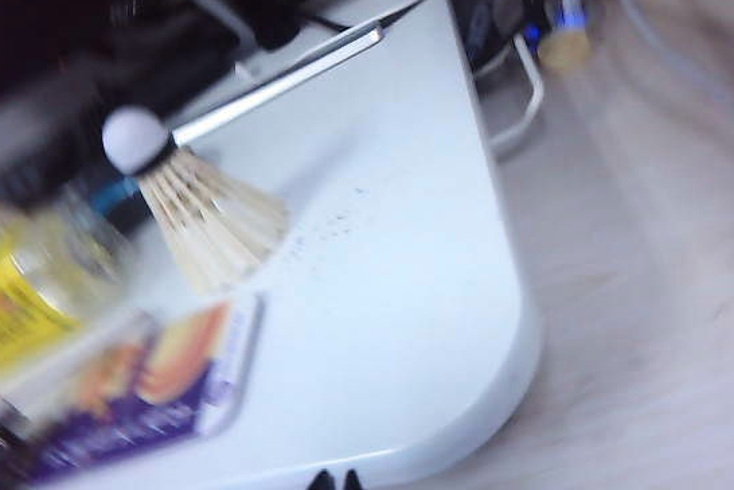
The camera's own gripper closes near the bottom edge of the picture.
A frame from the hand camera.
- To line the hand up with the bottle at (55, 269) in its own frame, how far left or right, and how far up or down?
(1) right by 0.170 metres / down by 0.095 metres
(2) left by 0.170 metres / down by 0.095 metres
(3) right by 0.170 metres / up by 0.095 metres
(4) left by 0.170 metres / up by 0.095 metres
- 2
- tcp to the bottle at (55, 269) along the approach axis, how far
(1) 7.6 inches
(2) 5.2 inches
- 1
